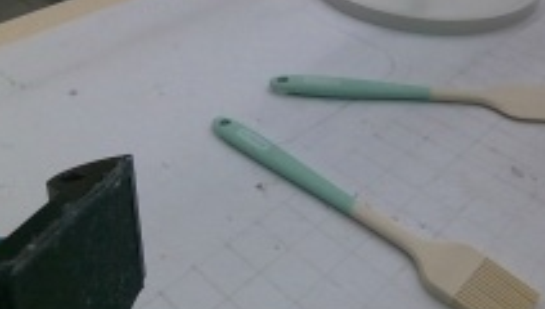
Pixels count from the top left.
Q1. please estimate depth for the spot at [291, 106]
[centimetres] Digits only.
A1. 36.1

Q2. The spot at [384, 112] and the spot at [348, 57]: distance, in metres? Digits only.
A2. 0.068

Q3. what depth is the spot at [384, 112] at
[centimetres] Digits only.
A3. 35.4

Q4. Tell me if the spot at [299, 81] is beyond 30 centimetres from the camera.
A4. Yes.

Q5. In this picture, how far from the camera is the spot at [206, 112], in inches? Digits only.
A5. 14.1

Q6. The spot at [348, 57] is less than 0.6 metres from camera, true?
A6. Yes.

